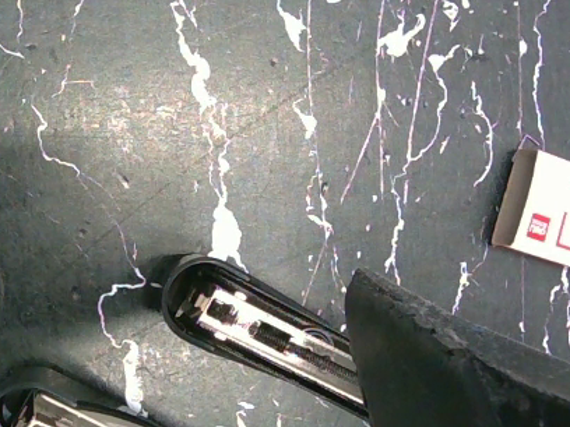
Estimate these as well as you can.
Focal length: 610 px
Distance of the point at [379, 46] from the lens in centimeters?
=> I'd estimate 23.1 cm.
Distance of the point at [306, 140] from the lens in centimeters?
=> I'd estimate 22.2 cm.
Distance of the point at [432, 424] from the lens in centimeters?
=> I'd estimate 10.4 cm.
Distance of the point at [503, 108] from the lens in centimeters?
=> I'd estimate 25.4 cm.
